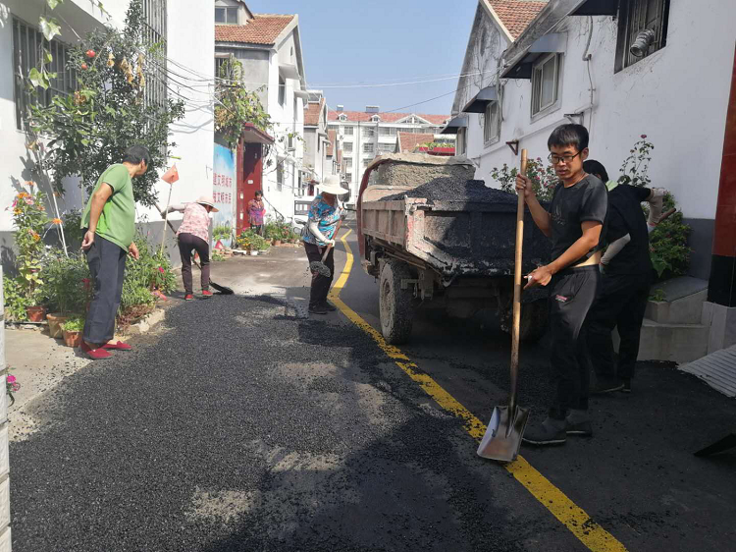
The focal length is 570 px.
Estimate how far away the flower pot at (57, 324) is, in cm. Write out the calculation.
Edge pixels: (57, 313), (57, 338)
Real span ≈ 26.4 cm
Span in the image = 338 − 313 = 25 px
Distance from the camera = focal length × real span / span in the image = 570 × 26.4 / 25 = 601.9 cm
